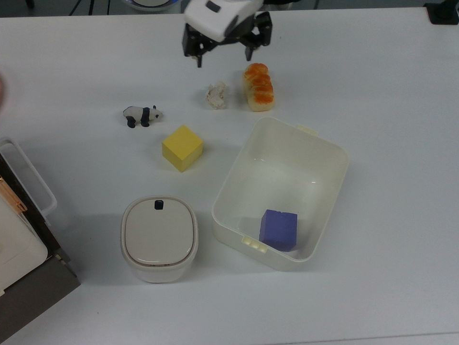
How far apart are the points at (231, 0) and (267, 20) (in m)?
0.138
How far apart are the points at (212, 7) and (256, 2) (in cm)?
6.5
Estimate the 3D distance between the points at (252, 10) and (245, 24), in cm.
3.8
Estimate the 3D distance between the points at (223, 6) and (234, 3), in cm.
1.6
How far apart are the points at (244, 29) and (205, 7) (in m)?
0.098
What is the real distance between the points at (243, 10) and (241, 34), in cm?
7.6
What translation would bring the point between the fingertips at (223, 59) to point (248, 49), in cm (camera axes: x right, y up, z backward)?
4.4, 1.2, 2.0
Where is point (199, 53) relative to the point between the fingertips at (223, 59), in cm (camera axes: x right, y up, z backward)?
-4.5, -0.4, 4.9
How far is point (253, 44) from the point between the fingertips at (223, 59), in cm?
7.2
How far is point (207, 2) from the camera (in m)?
0.587
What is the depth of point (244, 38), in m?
0.708
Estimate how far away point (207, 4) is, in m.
0.587
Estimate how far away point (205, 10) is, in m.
0.586
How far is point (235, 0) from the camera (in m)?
0.580
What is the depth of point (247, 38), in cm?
72.0
